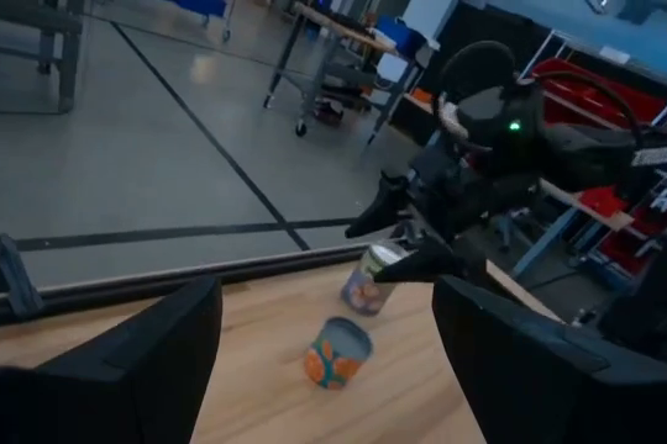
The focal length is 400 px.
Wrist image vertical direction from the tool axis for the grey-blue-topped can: Down
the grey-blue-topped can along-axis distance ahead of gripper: 0.271 m
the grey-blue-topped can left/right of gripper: Right
